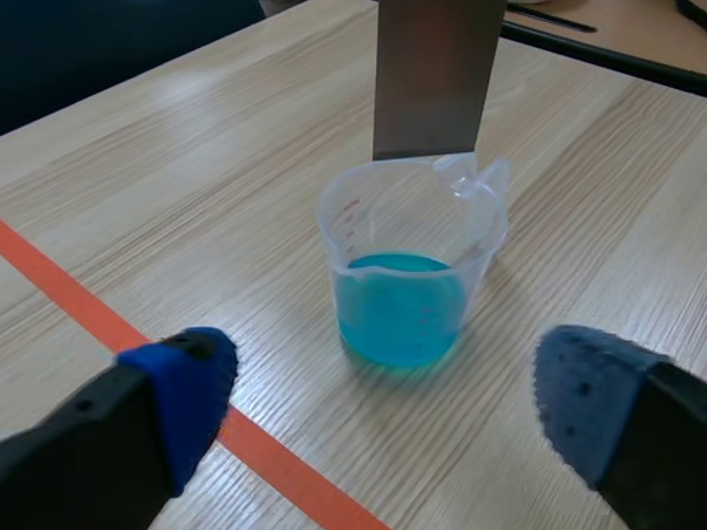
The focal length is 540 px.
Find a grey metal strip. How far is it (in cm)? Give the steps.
Location: (435, 70)
Edge pixels: (377, 71), (489, 76)
Size in the image = √((489 - 377)² + (76 - 71)²) = 112 px
Actual size ≈ 4.3 cm
Depth = focal length × actual size / size in the image = 540 × 4.3 / 112 = 20.7 cm
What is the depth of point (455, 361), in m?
0.313
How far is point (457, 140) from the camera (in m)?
0.225
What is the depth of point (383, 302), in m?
0.269
